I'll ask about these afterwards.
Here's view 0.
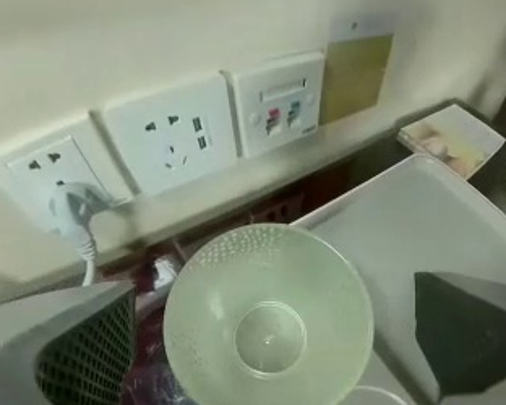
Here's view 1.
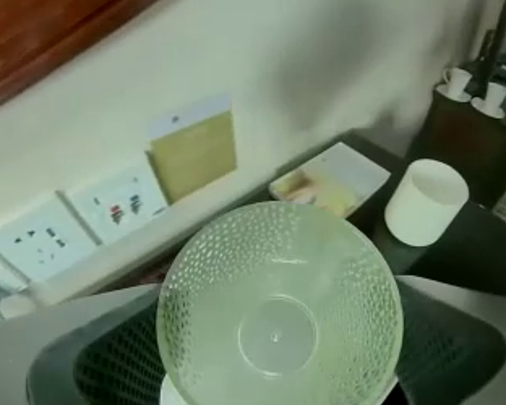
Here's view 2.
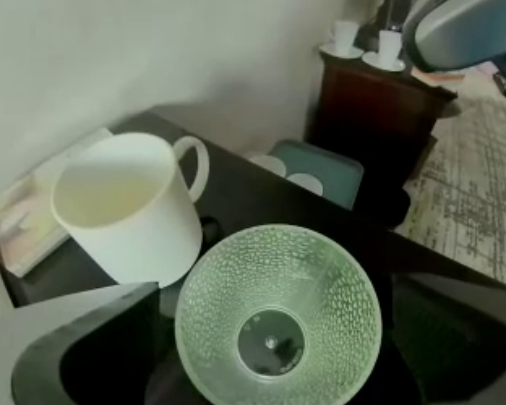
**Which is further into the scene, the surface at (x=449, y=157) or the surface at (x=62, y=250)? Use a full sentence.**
Of the pair the surface at (x=449, y=157) and the surface at (x=62, y=250), the one farther out is the surface at (x=449, y=157).

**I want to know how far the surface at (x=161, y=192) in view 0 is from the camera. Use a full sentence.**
The estimated depth of the surface at (x=161, y=192) in view 0 from the camera is 212 mm.

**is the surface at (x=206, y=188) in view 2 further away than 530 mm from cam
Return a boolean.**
False

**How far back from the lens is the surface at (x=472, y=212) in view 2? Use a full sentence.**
The z-distance from the camera to the surface at (x=472, y=212) in view 2 is 1067 mm.

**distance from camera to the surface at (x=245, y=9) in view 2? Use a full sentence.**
The image puts the surface at (x=245, y=9) in view 2 at a depth of 402 mm.

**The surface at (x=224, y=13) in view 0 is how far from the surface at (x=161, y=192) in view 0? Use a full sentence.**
The Euclidean distance from the surface at (x=161, y=192) in view 0 to the surface at (x=224, y=13) in view 0 measures 153 mm.

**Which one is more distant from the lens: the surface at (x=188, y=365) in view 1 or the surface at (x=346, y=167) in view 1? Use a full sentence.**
Of the surface at (x=188, y=365) in view 1 and the surface at (x=346, y=167) in view 1, the more distant from the viewpoint is the surface at (x=346, y=167) in view 1.

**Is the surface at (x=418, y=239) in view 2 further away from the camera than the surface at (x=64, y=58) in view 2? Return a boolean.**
True

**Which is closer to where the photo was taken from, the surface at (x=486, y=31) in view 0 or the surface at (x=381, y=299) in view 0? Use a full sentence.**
Of the surface at (x=486, y=31) in view 0 and the surface at (x=381, y=299) in view 0, the camera is closer to the surface at (x=381, y=299) in view 0.

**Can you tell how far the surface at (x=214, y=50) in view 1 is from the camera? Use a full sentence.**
Relative to the camera, the surface at (x=214, y=50) in view 1 sits at a depth of 219 mm.

